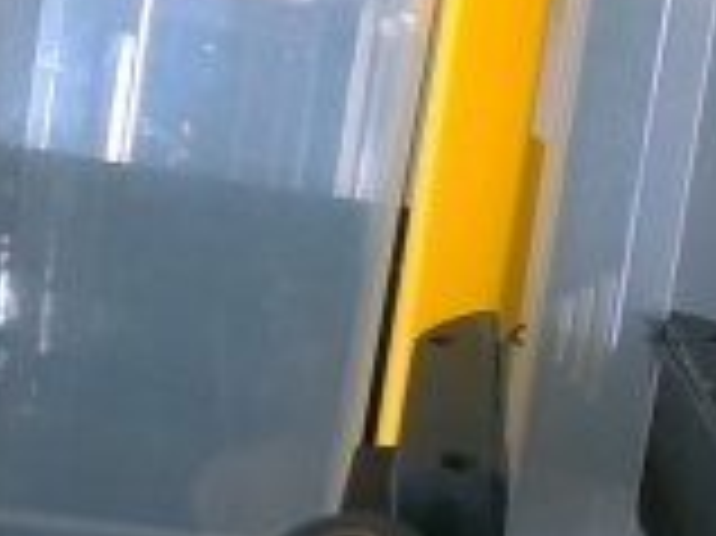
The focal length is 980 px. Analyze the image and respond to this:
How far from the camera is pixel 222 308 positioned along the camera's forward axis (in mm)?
183

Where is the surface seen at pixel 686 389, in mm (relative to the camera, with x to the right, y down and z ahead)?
(28, 10, 79)

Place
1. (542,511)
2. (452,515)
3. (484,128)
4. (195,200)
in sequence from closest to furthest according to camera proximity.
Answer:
(452,515) → (542,511) → (484,128) → (195,200)

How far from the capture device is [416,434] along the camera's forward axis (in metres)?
0.075

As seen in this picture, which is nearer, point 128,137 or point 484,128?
point 484,128

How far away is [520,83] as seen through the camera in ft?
0.359

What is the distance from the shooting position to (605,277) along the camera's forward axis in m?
0.088

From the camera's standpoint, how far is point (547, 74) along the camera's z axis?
0.360 ft

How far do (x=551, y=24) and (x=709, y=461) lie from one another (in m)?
0.055

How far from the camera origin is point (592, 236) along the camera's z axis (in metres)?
0.088

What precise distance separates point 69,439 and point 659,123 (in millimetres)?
133

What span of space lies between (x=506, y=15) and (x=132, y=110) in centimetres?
9.4

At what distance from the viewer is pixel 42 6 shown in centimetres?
18.4

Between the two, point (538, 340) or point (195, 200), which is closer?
point (538, 340)

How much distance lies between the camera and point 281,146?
18.3 cm

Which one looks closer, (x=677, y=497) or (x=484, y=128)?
(x=677, y=497)

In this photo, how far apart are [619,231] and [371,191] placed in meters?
0.099

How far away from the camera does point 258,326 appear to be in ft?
0.600

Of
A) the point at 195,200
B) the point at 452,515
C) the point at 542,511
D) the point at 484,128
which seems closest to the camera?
the point at 452,515

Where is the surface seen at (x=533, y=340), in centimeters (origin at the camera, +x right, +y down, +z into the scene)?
(1.7, 0.7, 9.0)

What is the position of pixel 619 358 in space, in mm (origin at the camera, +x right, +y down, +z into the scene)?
(24, 8, 87)

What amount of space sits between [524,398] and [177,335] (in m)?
0.105

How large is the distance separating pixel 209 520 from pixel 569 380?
11.5 cm
